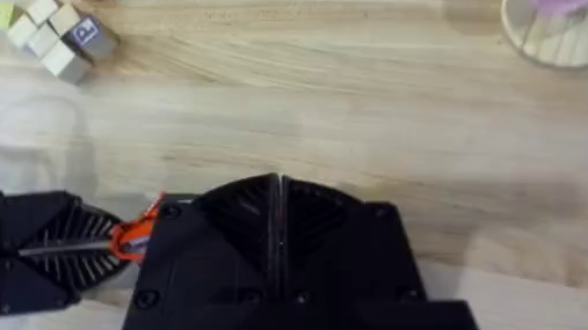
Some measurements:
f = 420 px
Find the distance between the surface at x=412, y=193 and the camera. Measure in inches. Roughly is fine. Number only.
14

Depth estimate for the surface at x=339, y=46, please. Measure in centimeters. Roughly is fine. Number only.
40

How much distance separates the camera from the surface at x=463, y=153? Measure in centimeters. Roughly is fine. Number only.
36

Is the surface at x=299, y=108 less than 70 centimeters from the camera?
Yep

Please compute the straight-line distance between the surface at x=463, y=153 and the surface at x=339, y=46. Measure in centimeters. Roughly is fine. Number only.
15

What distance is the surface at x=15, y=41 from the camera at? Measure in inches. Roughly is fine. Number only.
17

